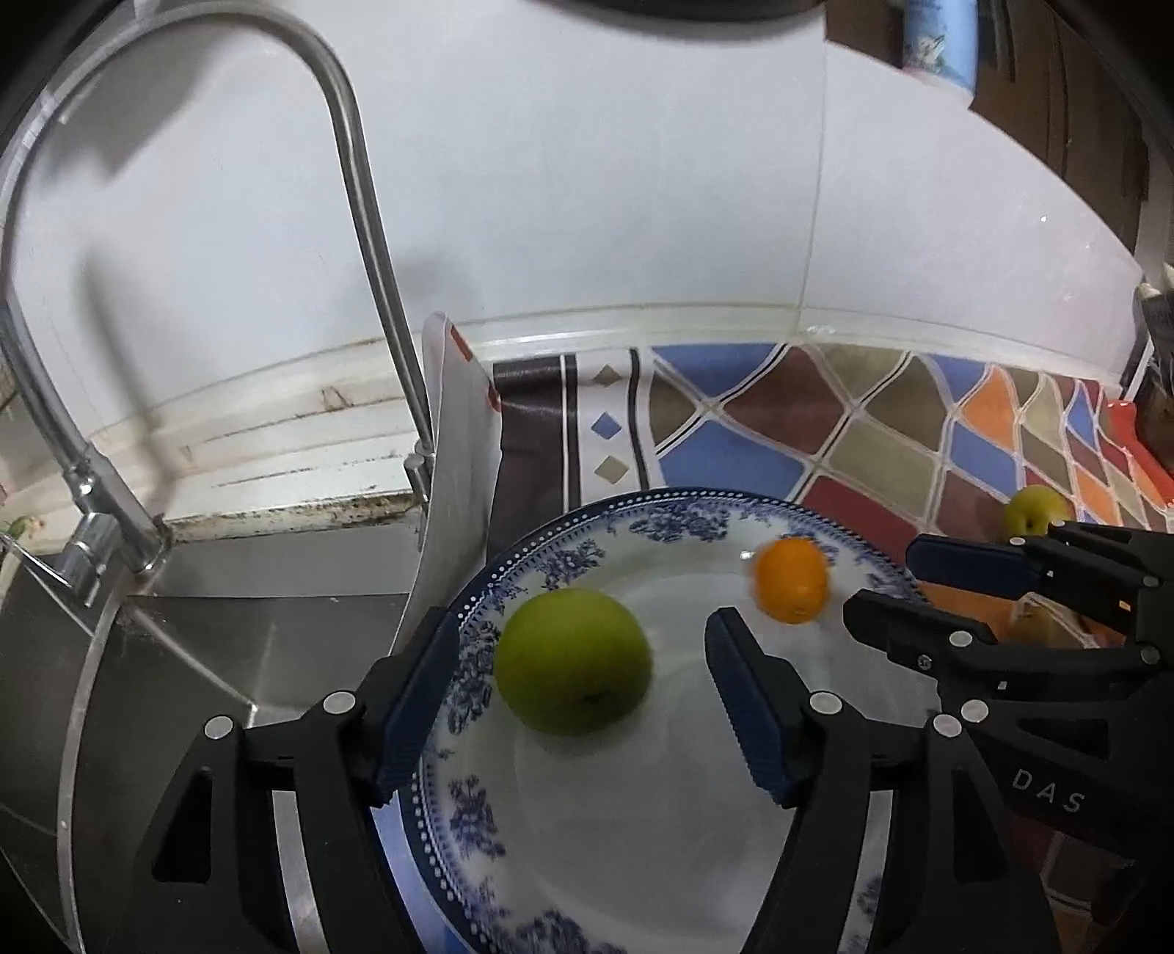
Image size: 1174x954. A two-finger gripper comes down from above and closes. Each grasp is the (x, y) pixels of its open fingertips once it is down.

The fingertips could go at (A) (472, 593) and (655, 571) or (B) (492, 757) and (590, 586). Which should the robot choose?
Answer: B

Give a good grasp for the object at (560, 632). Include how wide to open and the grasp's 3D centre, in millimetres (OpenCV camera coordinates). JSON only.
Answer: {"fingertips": [[472, 688], [679, 662]], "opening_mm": 72, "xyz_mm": [-2, 60, 144]}

